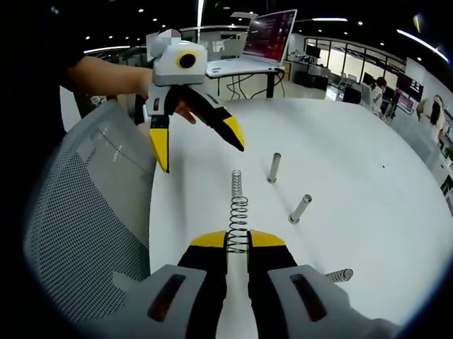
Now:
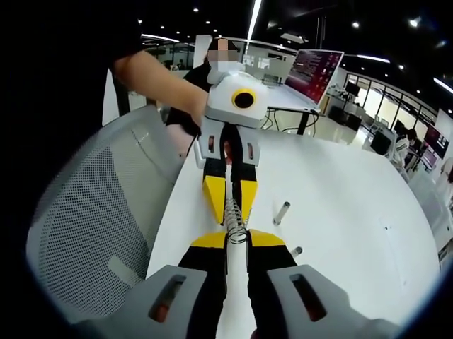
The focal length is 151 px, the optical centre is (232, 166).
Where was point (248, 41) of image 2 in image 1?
[198, 28]
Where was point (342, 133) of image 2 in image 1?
[311, 94]
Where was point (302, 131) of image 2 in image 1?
[271, 95]
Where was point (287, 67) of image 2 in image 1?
[242, 44]
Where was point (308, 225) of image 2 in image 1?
[305, 176]
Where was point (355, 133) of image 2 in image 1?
[325, 93]
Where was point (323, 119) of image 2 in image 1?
[289, 85]
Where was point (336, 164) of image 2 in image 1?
[314, 116]
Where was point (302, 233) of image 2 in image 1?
[302, 185]
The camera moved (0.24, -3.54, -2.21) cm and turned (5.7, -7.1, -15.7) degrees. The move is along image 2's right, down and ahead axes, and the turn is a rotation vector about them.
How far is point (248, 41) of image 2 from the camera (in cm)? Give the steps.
Same point in image 1: (198, 28)
Lens distortion: too large to triangulate
Depth ≈ 413.6 cm
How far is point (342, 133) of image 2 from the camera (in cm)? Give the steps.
Same point in image 1: (311, 94)
Lens distortion: too large to triangulate
Depth ≈ 325.0 cm
